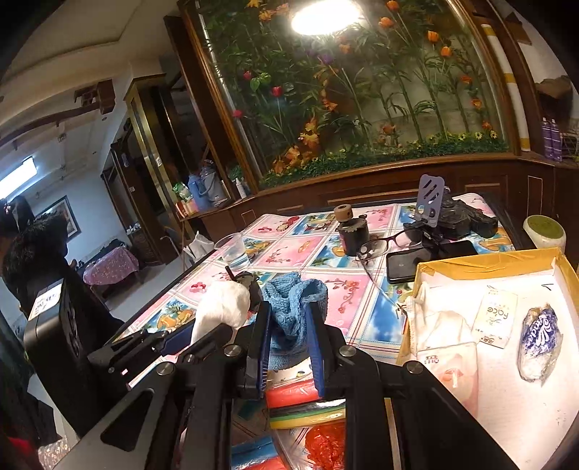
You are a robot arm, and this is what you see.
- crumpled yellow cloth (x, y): not in view
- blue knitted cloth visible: yes
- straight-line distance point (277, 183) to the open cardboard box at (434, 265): 5 feet
